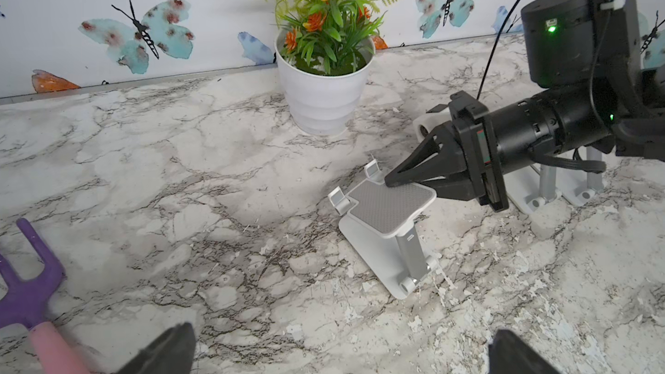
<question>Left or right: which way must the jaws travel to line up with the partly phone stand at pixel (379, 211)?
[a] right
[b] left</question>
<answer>a</answer>
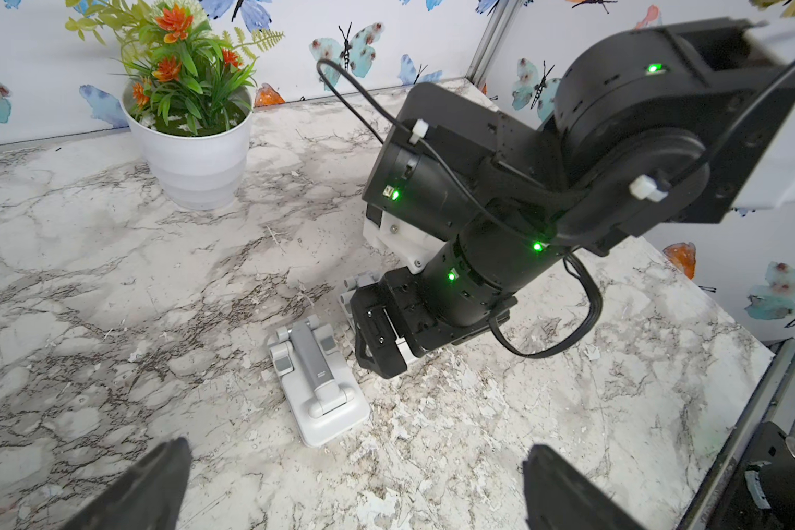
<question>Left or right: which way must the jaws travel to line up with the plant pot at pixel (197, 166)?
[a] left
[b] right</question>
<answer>a</answer>
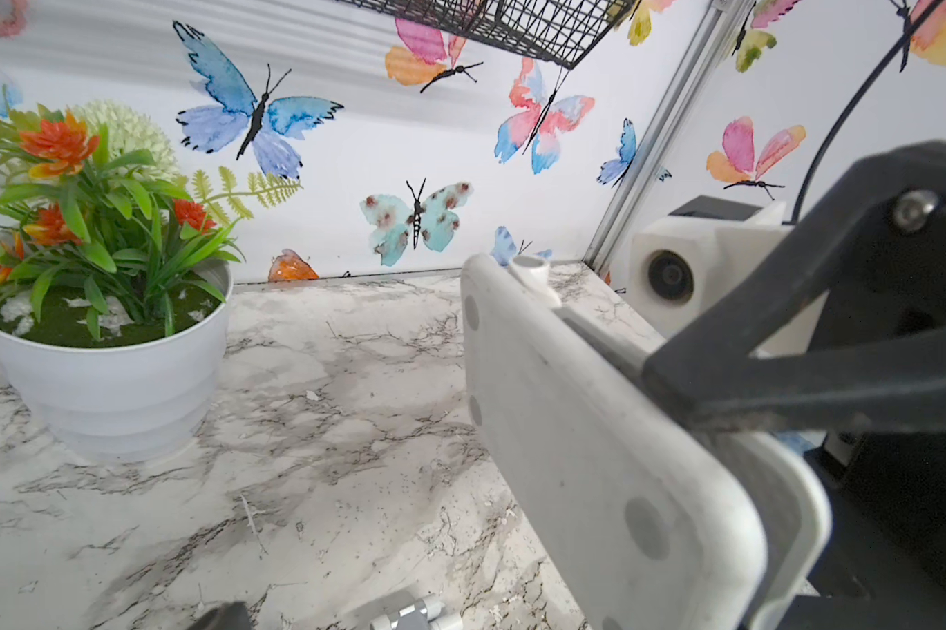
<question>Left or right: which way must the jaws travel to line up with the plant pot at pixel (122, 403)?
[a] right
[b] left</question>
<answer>b</answer>
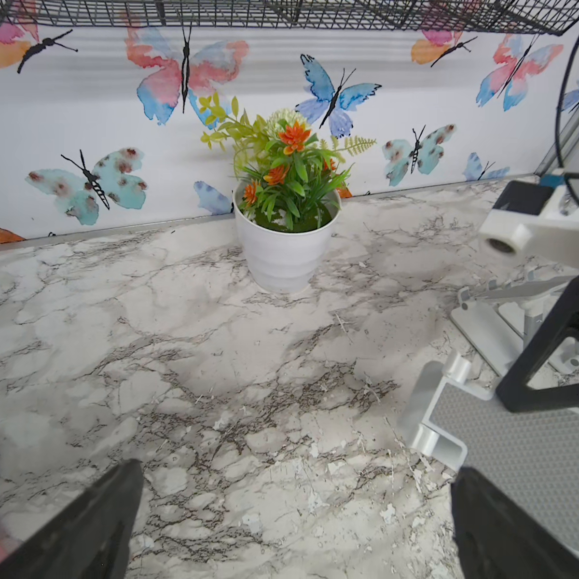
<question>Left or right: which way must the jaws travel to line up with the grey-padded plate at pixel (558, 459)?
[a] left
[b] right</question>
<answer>b</answer>
